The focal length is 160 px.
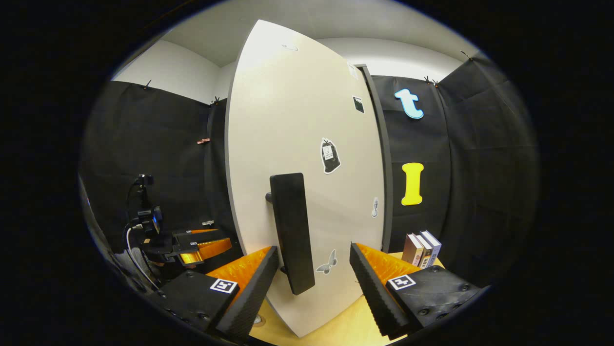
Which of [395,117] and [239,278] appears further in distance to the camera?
[395,117]

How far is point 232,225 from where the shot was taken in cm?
96.5

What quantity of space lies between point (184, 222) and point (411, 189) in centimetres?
146.3

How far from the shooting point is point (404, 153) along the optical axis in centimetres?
79.1

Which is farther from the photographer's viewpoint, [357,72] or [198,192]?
[198,192]

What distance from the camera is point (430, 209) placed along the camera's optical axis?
0.752m

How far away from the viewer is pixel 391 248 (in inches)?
32.13

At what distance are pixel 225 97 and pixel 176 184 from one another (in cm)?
88.9

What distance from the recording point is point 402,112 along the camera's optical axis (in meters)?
0.778

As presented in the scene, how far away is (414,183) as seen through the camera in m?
0.782

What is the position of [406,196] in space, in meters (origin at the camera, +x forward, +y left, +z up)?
(0.797, -0.597, -0.155)

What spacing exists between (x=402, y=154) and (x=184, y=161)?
55.19 inches

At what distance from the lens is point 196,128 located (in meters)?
0.948

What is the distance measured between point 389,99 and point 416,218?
0.868 meters

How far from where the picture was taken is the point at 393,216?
0.818 metres

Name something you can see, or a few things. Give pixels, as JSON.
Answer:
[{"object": "open cabinet door", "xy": [298, 118]}, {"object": "handle", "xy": [291, 231]}]

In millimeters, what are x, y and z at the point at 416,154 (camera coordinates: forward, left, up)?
(771, -659, 133)

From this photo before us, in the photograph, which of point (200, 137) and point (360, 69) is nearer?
point (360, 69)
